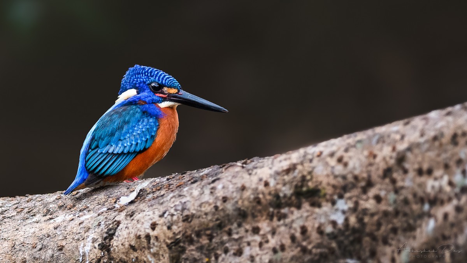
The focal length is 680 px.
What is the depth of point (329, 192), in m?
0.313
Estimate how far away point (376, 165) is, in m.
0.307
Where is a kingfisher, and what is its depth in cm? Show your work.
Location: (135, 129)
Edge pixels: (69, 193), (177, 81)
Size in pixels = sqrt((177 - 69)^2 + (193 - 81)^2) = 156 px
True size ≈ 10.2 cm
Distance from the camera = focal length * true size / size in pixels = 680 * 10.2 / 156 = 44.5 cm
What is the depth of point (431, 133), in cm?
30.2
